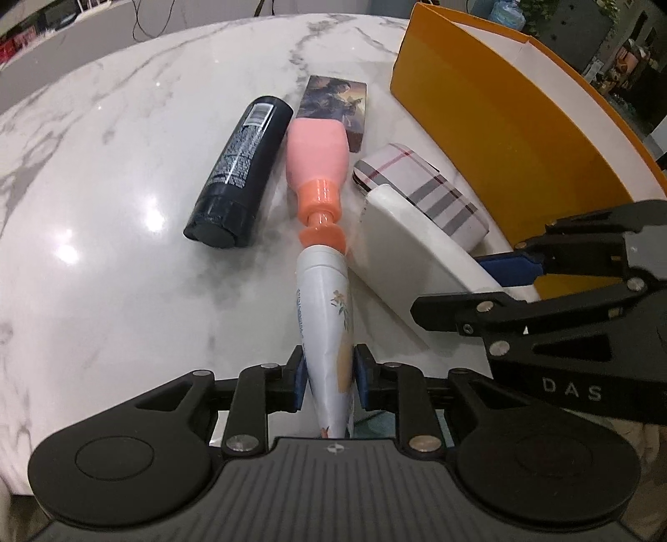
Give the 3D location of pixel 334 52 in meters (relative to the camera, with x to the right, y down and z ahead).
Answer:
(-0.001, -0.291, 0.326)

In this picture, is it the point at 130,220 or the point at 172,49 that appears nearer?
the point at 130,220

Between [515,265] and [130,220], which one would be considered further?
[130,220]

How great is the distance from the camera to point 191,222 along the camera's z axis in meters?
0.165

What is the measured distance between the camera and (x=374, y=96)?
28.8 cm

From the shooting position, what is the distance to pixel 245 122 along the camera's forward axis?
0.201 metres

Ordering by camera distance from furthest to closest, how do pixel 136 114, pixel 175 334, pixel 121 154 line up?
pixel 136 114
pixel 121 154
pixel 175 334

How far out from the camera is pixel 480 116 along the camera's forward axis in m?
0.205

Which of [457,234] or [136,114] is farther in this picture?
[136,114]

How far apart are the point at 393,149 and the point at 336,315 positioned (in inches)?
6.06

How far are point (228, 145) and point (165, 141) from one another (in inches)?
3.39

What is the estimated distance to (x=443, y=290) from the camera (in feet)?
0.458

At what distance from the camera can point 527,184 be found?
0.191 metres

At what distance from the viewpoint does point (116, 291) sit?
16.7cm

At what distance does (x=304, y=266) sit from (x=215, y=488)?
0.378ft

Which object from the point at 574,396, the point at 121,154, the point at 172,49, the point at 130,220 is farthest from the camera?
the point at 172,49

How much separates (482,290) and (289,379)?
0.296 ft

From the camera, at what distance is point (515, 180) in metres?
0.201

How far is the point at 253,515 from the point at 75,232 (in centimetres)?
24.6

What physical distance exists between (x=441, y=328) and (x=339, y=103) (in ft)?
0.672

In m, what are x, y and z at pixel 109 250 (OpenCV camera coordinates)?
(-0.159, -0.020, 0.177)

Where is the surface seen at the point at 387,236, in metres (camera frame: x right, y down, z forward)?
(0.026, -0.020, 0.150)

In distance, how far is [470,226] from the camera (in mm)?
203
